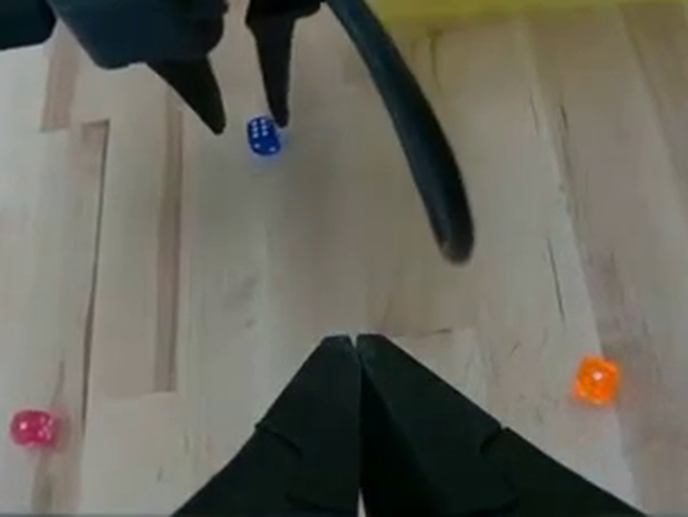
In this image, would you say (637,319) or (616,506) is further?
(637,319)

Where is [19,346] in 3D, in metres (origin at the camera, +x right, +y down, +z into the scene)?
(-0.157, 0.043, 0.344)

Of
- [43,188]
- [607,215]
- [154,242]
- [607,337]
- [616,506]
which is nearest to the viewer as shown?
[616,506]

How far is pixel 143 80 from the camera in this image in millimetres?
396

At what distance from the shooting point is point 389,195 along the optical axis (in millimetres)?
338

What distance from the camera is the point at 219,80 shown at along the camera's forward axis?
15.20 inches

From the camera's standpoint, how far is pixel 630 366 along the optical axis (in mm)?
288

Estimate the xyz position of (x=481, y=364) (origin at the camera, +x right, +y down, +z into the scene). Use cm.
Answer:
(5.4, 4.2, 29.9)

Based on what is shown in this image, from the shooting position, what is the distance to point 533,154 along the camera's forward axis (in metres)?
0.332

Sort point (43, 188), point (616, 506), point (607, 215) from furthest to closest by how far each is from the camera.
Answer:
point (43, 188) → point (607, 215) → point (616, 506)

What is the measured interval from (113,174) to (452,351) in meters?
0.196

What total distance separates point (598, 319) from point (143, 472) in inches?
7.79

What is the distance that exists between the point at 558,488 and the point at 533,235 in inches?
10.27

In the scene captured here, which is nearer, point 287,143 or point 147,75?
point 287,143

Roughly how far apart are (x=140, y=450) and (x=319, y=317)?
0.096 metres

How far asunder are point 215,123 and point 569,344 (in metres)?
0.183

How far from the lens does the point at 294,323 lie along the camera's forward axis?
1.055 ft

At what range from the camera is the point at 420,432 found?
0.249 feet

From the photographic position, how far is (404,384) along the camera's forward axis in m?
0.088

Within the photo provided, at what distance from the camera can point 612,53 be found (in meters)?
0.345

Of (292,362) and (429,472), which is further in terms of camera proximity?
(292,362)

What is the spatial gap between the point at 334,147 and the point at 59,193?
0.149 m

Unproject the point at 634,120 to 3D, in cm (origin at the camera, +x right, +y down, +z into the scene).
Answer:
(12.8, -6.1, 33.0)
